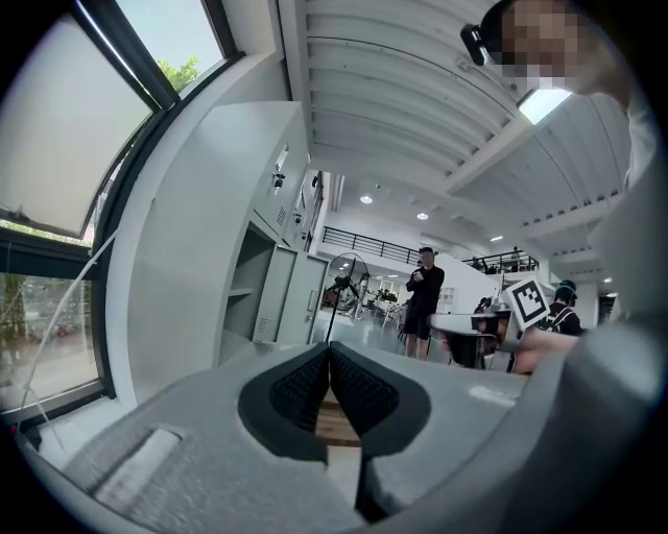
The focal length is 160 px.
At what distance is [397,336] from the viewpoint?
11.626ft

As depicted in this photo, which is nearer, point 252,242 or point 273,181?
point 273,181

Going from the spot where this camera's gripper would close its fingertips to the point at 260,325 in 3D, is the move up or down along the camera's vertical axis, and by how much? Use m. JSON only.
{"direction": "down", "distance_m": 0.204}

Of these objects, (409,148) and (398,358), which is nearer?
(398,358)

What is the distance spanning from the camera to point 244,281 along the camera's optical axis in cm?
61.6

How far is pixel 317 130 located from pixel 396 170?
41.92 inches

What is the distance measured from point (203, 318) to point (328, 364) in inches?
15.48

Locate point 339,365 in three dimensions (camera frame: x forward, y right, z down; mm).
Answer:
(89, 5, 64)

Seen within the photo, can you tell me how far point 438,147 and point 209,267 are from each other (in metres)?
2.19

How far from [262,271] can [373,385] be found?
0.64m

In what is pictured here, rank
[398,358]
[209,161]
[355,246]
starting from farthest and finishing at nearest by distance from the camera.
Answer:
1. [355,246]
2. [209,161]
3. [398,358]

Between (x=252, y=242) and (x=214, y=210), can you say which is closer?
(x=214, y=210)

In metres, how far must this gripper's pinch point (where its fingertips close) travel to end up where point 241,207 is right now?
0.40

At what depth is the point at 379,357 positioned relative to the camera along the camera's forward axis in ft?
0.27

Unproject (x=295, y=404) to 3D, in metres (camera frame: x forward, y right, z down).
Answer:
(0.066, -0.019, 0.074)

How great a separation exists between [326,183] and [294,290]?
5.54 metres

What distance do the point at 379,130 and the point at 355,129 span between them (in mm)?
265

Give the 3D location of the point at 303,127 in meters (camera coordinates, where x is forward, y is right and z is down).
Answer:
(0.520, -0.119, -0.563)

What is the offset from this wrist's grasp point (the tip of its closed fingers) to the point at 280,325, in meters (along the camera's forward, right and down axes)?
(0.515, -0.228, 0.208)

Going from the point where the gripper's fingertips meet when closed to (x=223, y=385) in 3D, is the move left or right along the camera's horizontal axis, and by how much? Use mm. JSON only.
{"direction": "left", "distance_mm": 54}

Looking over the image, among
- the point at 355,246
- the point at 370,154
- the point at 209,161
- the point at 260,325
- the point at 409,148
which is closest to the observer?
the point at 209,161

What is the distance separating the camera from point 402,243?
5.70m

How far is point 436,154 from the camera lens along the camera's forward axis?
4.582 feet

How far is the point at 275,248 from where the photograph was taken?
0.62 meters

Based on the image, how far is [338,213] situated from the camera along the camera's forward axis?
19.050 ft

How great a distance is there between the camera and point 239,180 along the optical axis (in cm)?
36.3

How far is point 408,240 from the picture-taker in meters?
5.70
